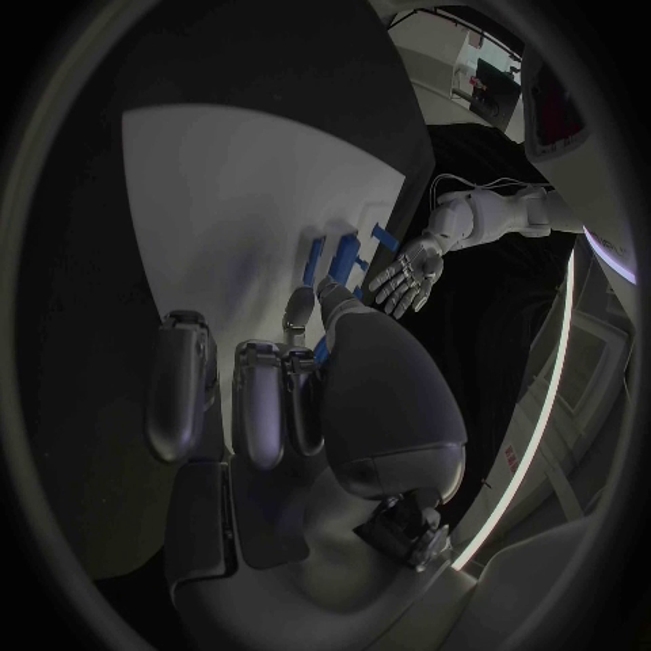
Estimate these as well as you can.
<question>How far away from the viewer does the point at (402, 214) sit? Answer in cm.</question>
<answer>44.3 centimeters.</answer>
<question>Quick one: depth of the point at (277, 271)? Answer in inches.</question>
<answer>5.5 inches.</answer>
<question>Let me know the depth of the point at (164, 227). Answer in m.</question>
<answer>0.054 meters.</answer>
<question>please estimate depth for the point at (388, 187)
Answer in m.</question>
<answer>0.243 meters.</answer>
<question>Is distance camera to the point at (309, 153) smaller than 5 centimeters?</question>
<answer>No.</answer>
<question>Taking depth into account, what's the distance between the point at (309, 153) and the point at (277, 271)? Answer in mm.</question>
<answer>74 millimeters.</answer>
